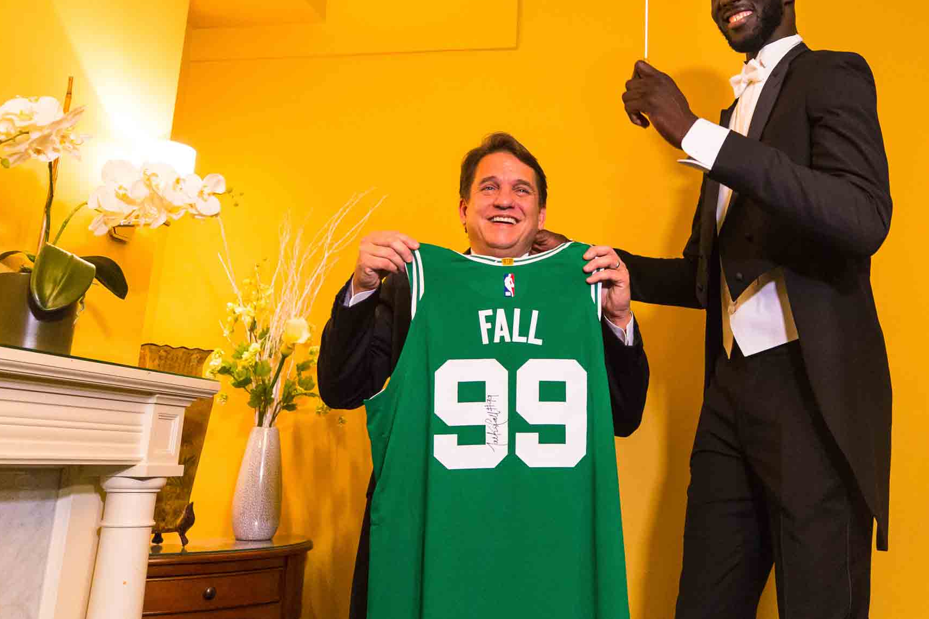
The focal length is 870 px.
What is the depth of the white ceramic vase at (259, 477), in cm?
234.2
